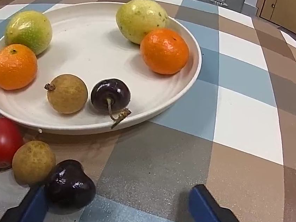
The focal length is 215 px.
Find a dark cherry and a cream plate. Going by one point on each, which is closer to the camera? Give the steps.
Dark cherry: at (70, 185), depth ≈ 11.6 cm
Cream plate: at (94, 37), depth ≈ 24.2 cm
Comparison: 11.6 < 24.2
Closer to the camera: dark cherry
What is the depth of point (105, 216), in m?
0.127
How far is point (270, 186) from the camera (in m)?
0.134
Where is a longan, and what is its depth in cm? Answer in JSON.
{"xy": [33, 163], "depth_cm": 12.3}
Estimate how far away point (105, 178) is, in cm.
14.3
